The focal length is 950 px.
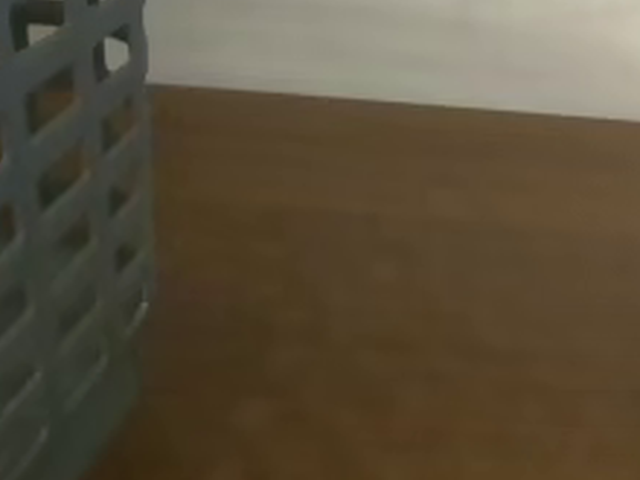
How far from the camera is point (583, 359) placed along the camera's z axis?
39.0cm

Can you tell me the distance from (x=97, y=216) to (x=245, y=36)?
35.8cm

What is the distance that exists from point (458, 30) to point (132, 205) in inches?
13.08

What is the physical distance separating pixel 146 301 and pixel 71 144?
0.09 m

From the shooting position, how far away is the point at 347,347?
0.41m

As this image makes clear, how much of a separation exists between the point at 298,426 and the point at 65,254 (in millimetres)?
115

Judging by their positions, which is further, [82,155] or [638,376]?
[638,376]

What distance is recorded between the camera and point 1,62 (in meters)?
0.25

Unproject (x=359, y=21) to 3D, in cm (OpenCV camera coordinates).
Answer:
(2.7, -14.0, 62.1)

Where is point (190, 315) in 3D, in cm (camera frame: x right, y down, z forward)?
(-5.3, 3.3, 43.9)

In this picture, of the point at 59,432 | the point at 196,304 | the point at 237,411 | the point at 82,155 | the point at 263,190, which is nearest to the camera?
the point at 82,155

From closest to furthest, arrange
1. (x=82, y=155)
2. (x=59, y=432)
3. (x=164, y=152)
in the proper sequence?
(x=82, y=155) < (x=59, y=432) < (x=164, y=152)

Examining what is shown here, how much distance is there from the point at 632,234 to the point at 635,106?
156mm

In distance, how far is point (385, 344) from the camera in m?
0.41

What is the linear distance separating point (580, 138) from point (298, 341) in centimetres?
25.6

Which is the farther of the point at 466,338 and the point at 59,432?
the point at 466,338

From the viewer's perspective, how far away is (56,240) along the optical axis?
0.948 ft

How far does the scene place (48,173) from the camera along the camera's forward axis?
286 mm

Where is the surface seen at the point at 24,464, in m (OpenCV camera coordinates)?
(-0.082, 0.065, 0.301)

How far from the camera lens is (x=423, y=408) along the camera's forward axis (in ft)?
1.22

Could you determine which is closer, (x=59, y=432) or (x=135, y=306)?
(x=59, y=432)

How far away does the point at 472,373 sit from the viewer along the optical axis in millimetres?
389

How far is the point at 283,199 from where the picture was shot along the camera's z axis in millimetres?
526
